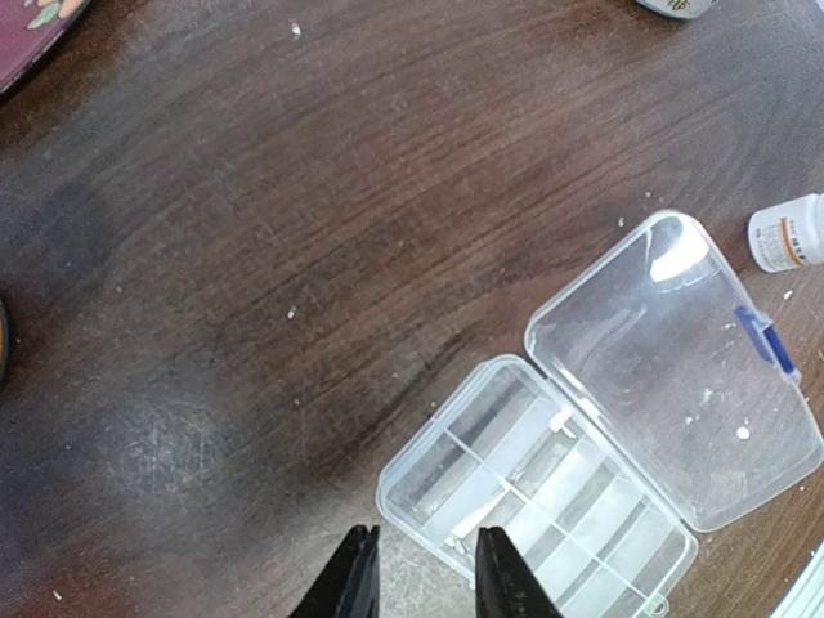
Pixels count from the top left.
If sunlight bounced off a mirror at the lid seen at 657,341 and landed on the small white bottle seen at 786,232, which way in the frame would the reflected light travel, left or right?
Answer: right
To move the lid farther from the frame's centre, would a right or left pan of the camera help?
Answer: left
